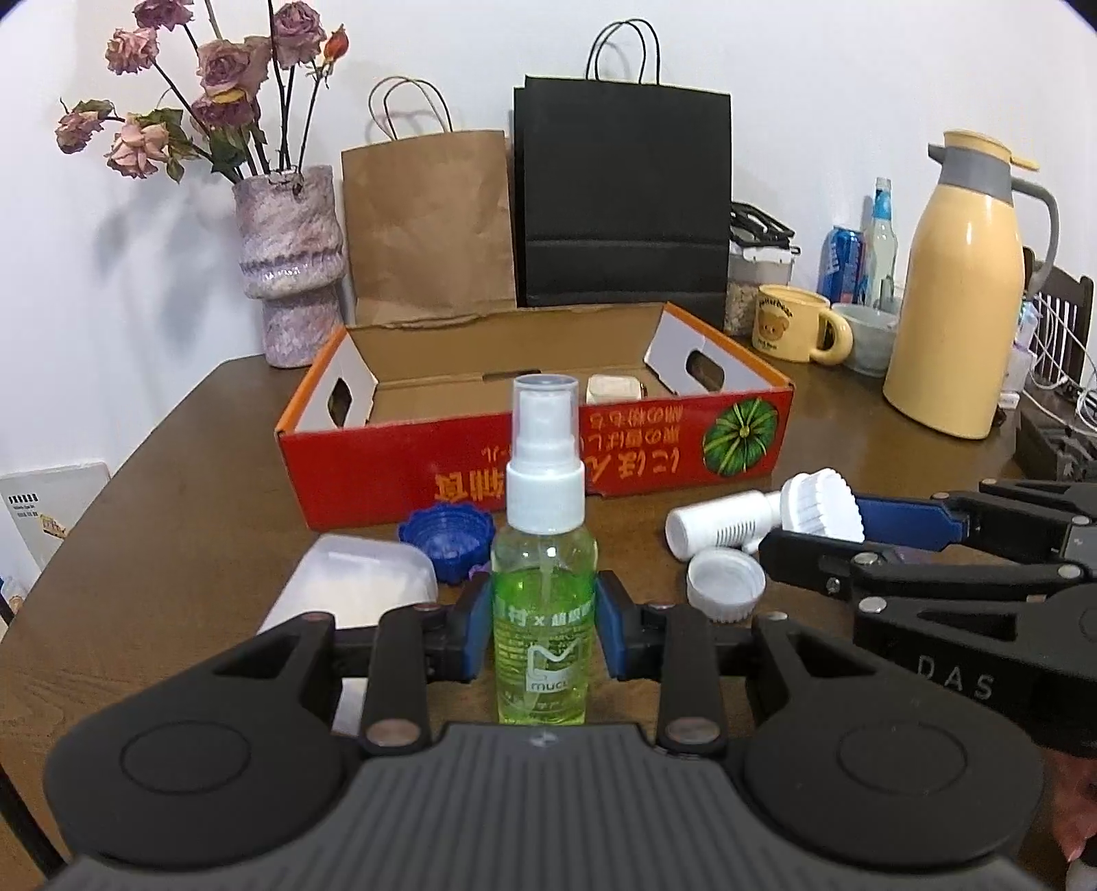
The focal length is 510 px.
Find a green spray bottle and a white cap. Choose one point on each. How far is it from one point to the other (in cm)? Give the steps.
Green spray bottle: at (542, 555), depth ≈ 13.4 cm
White cap: at (546, 478), depth ≈ 13.1 cm
Gap across the image ≈ 2.1 cm
Depth gap = 13.4 − 13.1 = 0.3 cm
Total distance = √(gap across the image² + depth gap²) = √(2.1² + 0.3²) = 2.1 cm
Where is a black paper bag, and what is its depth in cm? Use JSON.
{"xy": [622, 171], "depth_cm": 52.1}
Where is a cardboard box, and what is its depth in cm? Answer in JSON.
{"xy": [424, 449], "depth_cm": 28.6}
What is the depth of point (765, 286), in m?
0.609
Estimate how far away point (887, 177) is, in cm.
64.9
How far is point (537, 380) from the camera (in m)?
0.134
